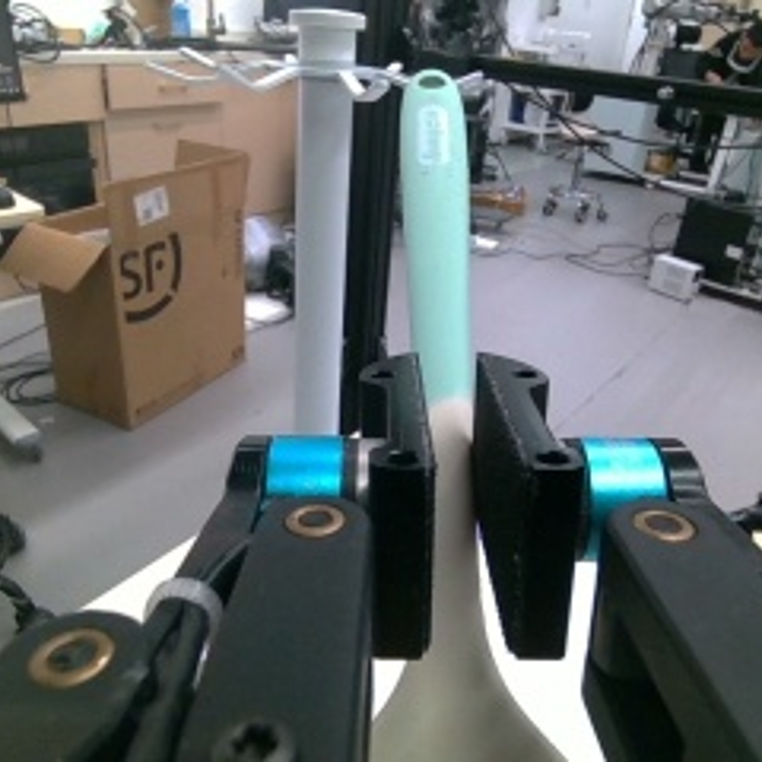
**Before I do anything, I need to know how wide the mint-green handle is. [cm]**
1.1 centimeters

